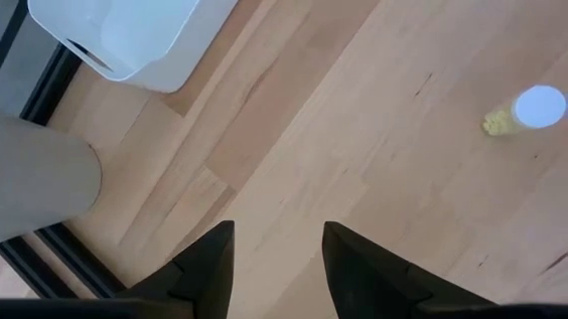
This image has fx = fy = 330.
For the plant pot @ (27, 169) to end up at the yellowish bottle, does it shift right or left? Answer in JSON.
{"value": "right"}

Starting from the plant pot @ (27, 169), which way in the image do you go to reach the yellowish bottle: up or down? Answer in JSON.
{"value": "up"}

